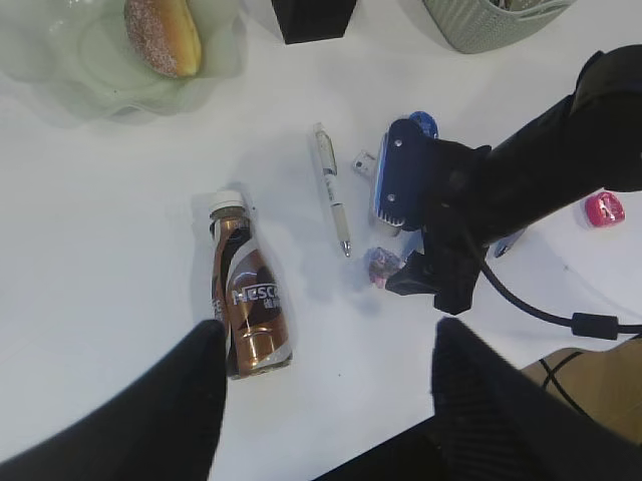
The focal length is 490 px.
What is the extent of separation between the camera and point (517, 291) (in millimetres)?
534

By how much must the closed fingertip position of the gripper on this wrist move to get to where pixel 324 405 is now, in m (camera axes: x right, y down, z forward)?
(0.000, 0.135, 0.334)

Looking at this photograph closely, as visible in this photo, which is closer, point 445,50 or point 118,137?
point 118,137

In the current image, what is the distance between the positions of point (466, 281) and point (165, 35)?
0.348 metres

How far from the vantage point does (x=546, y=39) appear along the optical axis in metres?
0.652

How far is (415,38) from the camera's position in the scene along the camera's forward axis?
60.5 cm

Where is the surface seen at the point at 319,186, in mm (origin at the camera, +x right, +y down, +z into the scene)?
(-3, -39, 517)

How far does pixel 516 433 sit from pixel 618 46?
0.764m

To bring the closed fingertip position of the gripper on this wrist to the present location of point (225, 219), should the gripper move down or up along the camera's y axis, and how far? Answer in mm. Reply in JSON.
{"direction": "up", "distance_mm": 35}

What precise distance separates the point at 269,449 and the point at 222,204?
21.9cm

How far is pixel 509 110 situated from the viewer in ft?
1.982

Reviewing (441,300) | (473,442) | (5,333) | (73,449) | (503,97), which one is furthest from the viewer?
(503,97)

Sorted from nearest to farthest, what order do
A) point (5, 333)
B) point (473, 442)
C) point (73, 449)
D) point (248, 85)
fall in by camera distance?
point (73, 449) < point (473, 442) < point (5, 333) < point (248, 85)

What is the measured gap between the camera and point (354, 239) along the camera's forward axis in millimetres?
508

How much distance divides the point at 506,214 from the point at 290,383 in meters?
0.250

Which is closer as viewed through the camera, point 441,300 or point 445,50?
point 441,300

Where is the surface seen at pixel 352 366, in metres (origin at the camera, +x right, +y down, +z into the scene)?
(0.029, 0.136, 0.470)

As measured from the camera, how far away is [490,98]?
23.74 inches

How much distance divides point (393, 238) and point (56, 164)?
1.097 feet

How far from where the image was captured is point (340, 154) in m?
0.534

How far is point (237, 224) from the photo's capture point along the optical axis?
0.441m

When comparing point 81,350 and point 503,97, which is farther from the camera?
point 503,97

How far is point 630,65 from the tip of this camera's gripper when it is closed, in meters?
0.223

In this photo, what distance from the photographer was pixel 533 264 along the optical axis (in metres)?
0.548

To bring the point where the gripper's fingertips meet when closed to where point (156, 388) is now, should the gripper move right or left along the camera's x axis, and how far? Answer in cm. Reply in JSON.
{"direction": "left", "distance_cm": 3.1}

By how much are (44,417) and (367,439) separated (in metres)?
0.274

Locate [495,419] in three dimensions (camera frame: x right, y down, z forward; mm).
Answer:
(29, 33, 83)
